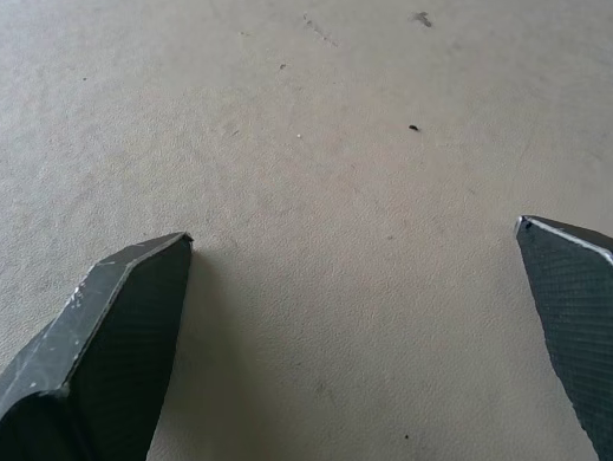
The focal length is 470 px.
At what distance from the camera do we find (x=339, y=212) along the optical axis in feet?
0.37

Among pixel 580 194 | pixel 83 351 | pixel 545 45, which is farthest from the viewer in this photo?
pixel 545 45

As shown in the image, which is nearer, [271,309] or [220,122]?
[271,309]

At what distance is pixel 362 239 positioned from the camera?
0.353ft

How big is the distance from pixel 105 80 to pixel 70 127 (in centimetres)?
1.9

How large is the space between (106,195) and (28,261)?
0.02 m

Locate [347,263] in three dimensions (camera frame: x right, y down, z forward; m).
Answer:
(0.009, 0.007, 0.104)

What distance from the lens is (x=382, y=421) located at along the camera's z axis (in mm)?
87

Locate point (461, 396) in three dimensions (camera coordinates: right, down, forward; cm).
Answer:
(3.0, 3.2, 9.0)

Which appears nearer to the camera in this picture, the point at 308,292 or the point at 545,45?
the point at 308,292

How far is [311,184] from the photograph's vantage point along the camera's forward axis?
0.12 meters

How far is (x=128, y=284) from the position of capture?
0.07 meters

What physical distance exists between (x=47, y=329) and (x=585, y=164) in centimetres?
13.0

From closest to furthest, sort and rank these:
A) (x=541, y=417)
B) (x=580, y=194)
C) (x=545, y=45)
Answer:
(x=541, y=417) → (x=580, y=194) → (x=545, y=45)

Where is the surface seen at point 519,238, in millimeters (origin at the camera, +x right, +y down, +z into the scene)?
(47, 2, 102)

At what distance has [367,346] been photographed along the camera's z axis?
0.310ft

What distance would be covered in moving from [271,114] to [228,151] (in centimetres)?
1.7

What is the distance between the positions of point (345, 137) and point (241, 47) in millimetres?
48

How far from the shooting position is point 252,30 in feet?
0.49

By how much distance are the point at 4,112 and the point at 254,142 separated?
6.9cm

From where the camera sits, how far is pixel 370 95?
0.13 meters

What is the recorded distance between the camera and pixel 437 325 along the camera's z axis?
9.7cm
